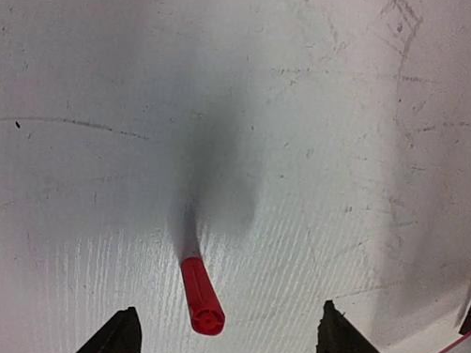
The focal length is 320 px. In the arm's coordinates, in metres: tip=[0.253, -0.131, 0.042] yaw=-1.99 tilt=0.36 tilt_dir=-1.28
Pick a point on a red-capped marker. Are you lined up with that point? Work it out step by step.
Red-capped marker: at (206, 314)
Going straight down, the gripper lands at: (216, 289)
Offset right in the picture ≈ -0.006 m
Offset up in the picture ≈ -0.005 m
Picture right, in the arm's axes = (cos(yaw), sin(yaw)) = (cos(-1.99), sin(-1.99)) = (-0.407, -0.913)
Picture up, in the arm's axes = (-sin(yaw), cos(yaw)) = (0.913, -0.407)
Move = offset right × picture right + offset up × picture up = -0.006 × (-0.407, -0.913) + (-0.005) × (0.913, -0.407) = (-0.002, 0.008) m
Goal = tip + move = (0.253, -0.131) + (-0.002, 0.008) = (0.251, -0.123) m
Length of the move = √((-0.002)² + 0.008²) = 0.008 m
Lined up (within 0.02 m)? 0.008 < 0.02, so yes
